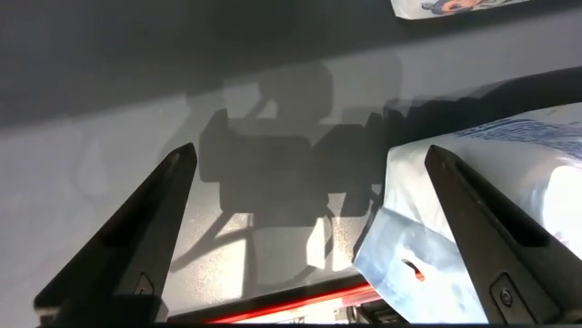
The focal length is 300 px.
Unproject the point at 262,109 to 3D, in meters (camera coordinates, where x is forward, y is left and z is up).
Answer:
(0.184, 0.017, 0.037)

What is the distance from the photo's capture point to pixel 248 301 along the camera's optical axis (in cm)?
18.7

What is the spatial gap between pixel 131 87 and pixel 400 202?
170mm

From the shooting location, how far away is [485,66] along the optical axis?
184 mm

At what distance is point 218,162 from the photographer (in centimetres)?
18.4

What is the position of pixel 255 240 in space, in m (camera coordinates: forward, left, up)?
(0.185, 0.022, -0.043)

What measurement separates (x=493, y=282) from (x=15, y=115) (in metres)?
0.251

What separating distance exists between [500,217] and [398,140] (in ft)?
0.339

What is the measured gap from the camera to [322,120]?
0.606 ft

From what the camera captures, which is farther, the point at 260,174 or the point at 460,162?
the point at 260,174

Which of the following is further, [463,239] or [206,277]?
[206,277]

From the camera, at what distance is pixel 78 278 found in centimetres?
7.0

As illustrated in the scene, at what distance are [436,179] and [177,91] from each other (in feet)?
0.494

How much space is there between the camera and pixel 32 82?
179 mm

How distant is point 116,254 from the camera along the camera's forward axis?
7.6cm

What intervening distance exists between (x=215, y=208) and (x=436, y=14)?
174 mm

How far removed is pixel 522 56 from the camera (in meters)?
0.182

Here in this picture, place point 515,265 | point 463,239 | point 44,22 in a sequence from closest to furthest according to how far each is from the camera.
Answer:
point 515,265
point 463,239
point 44,22

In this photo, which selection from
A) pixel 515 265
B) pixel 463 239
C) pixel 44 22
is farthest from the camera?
pixel 44 22

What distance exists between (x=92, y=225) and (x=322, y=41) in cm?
18.0

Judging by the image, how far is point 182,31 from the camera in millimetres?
181

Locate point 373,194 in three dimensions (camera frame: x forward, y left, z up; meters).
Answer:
(0.185, -0.051, -0.015)

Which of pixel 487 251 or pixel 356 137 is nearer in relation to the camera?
pixel 487 251
